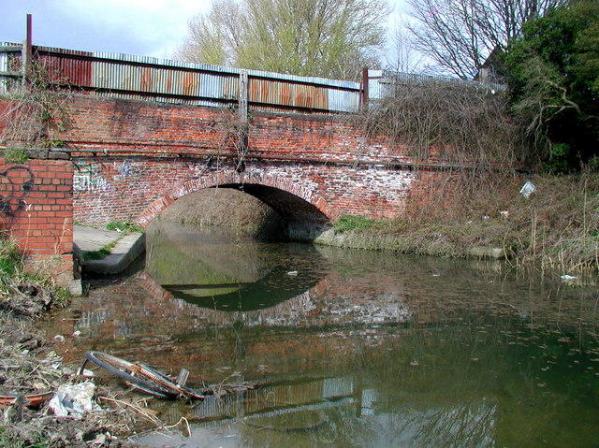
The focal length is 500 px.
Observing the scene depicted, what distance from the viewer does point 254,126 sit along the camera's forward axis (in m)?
11.2

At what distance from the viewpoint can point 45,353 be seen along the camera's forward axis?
3.96 metres

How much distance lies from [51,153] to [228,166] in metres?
5.27

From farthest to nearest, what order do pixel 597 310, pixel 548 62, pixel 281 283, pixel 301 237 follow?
pixel 301 237 → pixel 548 62 → pixel 281 283 → pixel 597 310

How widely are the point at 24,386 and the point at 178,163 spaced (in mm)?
7800

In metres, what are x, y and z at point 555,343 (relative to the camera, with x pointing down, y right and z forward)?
(1.16, 2.47, 4.86)

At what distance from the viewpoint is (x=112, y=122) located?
982 centimetres

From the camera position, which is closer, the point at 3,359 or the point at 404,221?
the point at 3,359

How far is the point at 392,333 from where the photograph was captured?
516 cm

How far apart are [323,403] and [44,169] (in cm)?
433

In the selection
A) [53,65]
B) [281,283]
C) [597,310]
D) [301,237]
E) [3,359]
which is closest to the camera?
[3,359]

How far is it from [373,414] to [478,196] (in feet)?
33.5

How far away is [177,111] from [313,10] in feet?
35.7

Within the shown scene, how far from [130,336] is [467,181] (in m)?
10.2

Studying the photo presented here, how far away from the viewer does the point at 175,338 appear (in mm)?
4766

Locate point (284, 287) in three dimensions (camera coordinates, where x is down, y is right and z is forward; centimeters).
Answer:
(97, -24, 770)

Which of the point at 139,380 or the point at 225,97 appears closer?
the point at 139,380

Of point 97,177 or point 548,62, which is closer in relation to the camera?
point 97,177

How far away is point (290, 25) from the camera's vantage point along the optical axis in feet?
62.3

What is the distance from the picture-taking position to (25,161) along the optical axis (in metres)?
5.74

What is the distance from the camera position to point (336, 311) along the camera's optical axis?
604 cm

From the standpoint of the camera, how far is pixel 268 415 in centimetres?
324

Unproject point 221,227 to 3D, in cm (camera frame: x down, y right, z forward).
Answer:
(15, -304, 1959)
